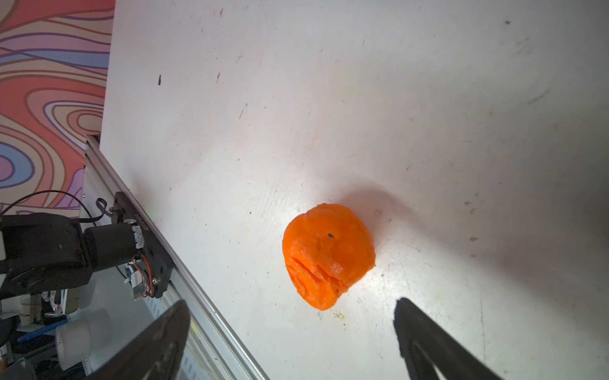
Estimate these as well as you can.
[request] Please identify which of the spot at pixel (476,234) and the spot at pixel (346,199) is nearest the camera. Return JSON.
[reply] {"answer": "spot at pixel (476,234)"}
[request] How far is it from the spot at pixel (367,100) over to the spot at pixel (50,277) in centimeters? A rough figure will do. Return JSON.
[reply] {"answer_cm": 39}
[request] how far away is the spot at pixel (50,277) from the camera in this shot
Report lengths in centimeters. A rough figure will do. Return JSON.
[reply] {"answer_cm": 25}
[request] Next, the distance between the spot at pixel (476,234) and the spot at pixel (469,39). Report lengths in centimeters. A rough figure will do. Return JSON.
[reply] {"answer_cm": 11}
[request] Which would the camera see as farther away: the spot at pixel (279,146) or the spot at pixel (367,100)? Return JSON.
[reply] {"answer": "spot at pixel (279,146)"}
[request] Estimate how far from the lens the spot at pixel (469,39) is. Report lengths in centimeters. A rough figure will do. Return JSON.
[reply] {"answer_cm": 13}
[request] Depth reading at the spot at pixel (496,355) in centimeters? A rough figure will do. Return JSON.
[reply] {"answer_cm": 13}
